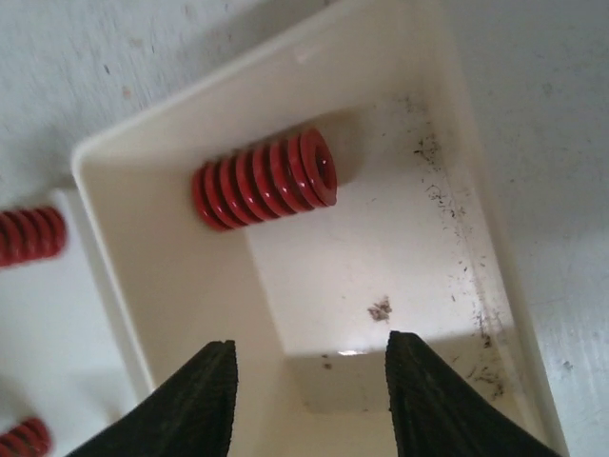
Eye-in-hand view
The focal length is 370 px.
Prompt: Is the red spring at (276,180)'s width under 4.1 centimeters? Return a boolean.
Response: true

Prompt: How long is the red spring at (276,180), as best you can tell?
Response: I'd guess 5.6 centimeters.

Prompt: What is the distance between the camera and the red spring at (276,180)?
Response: Close to 13.1 centimeters.

